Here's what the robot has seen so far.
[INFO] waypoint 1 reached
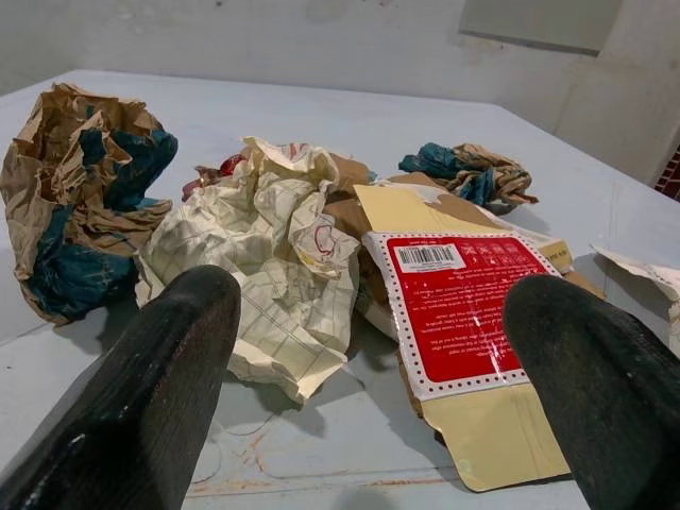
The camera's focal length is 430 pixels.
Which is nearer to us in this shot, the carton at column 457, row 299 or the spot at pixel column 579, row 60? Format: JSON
{"answer": "carton at column 457, row 299"}

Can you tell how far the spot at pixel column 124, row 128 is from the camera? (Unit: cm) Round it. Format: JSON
{"answer_cm": 22}

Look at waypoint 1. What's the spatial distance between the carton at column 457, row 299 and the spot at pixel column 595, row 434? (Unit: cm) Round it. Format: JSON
{"answer_cm": 12}

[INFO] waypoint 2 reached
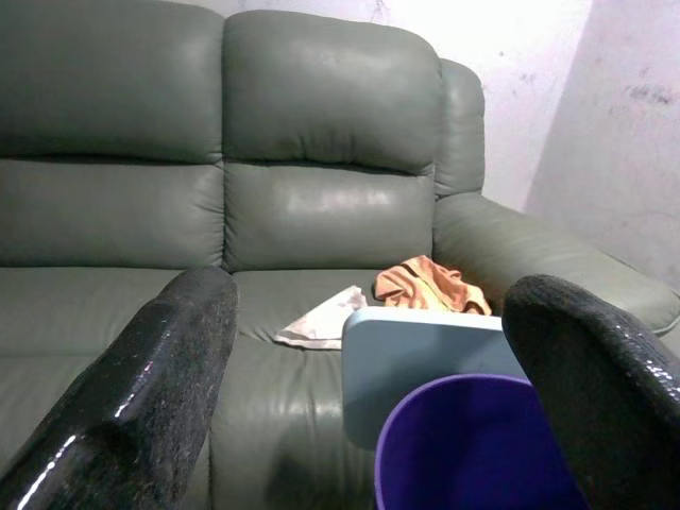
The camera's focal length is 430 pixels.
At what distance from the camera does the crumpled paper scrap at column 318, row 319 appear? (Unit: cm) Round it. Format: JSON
{"answer_cm": 83}

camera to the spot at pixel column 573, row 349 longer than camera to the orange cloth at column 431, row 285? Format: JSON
{"answer": false}

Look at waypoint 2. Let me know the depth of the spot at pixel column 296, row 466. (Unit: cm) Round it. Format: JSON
{"answer_cm": 61}

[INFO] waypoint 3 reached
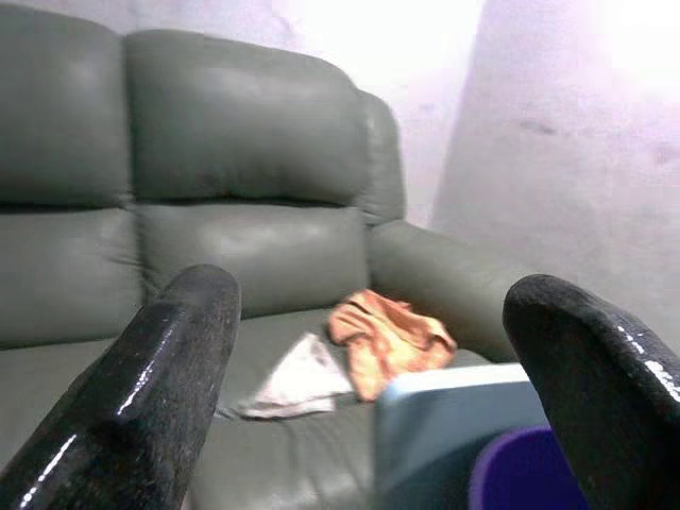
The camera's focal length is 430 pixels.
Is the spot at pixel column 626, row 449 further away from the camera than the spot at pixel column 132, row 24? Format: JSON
{"answer": false}

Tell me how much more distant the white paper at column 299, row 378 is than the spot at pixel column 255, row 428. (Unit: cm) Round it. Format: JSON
{"answer_cm": 11}

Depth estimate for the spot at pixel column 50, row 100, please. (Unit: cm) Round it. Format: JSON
{"answer_cm": 76}

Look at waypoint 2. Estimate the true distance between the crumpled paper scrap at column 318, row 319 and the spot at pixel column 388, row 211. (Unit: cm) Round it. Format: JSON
{"answer_cm": 35}

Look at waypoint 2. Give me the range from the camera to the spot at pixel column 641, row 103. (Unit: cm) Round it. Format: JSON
{"answer_cm": 114}

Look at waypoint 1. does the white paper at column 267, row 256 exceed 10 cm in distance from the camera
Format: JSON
{"answer": true}

